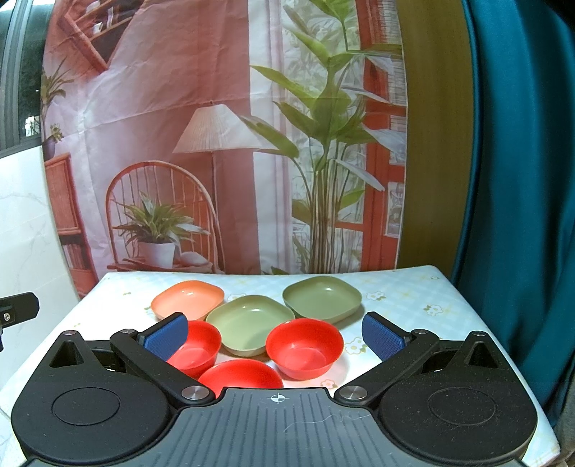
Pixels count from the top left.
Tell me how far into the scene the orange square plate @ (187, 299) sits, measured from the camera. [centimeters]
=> Depth: 58.3 cm.
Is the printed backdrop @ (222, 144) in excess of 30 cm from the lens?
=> Yes.
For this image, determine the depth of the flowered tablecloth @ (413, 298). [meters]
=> That's 0.545 m.
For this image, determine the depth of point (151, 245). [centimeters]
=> 79.2 cm, roughly.
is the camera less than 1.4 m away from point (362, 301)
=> Yes.
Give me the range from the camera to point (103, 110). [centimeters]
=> The depth is 62.1 cm.
